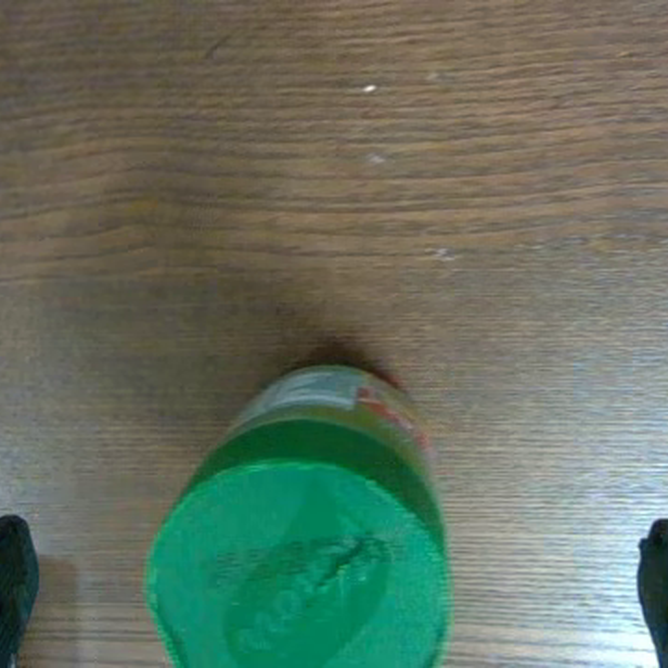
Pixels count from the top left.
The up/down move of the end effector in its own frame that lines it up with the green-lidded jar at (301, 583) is 0.028 m down.
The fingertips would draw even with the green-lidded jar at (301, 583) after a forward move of 0.019 m.
